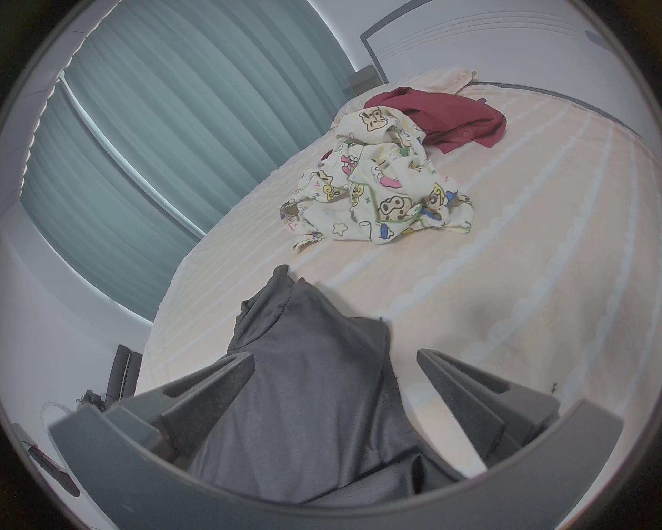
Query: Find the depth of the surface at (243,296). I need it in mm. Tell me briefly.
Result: The surface at (243,296) has a depth from the camera of 331 mm.
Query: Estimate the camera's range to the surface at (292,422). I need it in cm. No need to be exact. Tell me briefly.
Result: From the viewpoint of this photo, the surface at (292,422) is 14 cm away.
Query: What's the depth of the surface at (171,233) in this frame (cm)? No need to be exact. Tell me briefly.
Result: In this image, the depth of the surface at (171,233) is roughly 121 cm.
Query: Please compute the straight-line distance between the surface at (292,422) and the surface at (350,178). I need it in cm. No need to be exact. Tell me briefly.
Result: The distance separating the surface at (292,422) and the surface at (350,178) is roughly 32 cm.
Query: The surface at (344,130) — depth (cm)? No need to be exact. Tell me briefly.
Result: The camera sees the surface at (344,130) at a depth of 26 cm.
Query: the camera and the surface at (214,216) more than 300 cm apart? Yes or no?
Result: No
